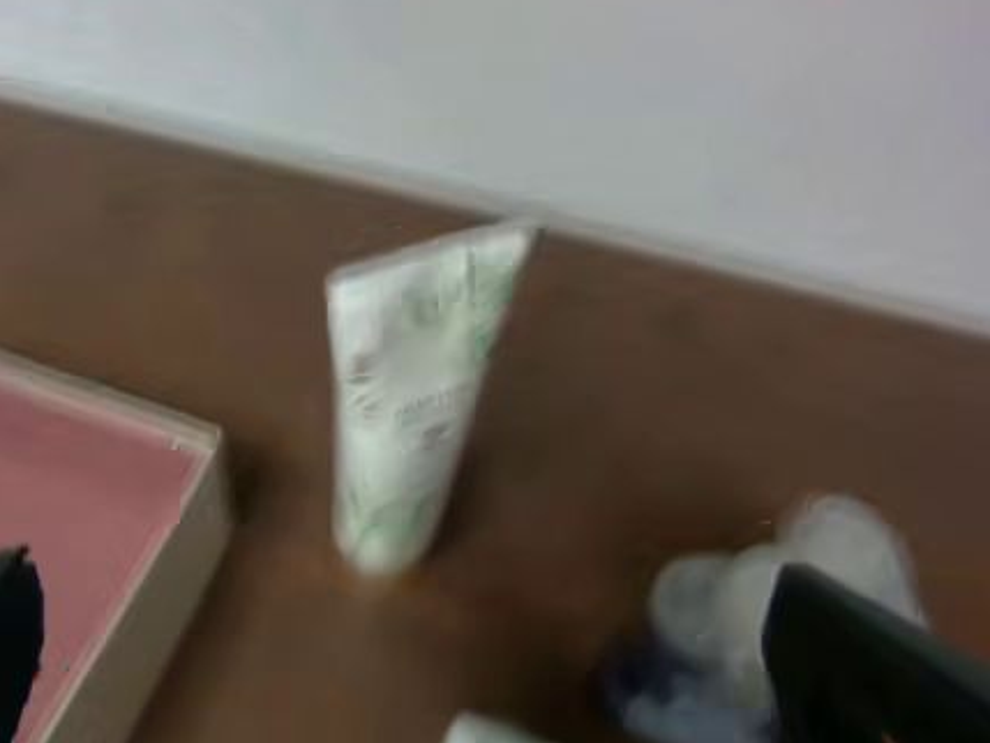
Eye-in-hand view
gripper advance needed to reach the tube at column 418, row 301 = 16.2 centimetres
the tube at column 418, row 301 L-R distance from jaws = Right 0.7 centimetres
